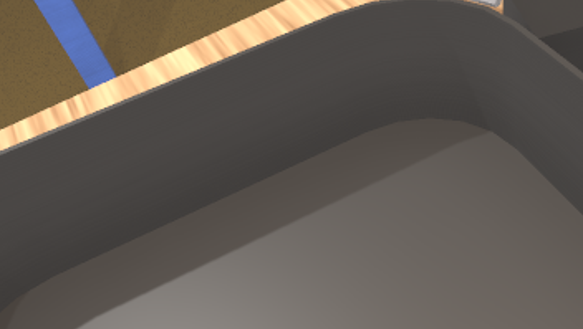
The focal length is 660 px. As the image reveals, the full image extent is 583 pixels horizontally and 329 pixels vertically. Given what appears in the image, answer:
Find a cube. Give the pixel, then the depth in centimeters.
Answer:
(582,22), 25.4 centimeters

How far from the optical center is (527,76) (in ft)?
0.77

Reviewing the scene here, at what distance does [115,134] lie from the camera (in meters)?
0.26

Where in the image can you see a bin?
(371, 285)

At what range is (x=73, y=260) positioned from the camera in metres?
0.29

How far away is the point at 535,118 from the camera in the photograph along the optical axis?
9.52 inches

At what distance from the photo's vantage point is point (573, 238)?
0.23 metres
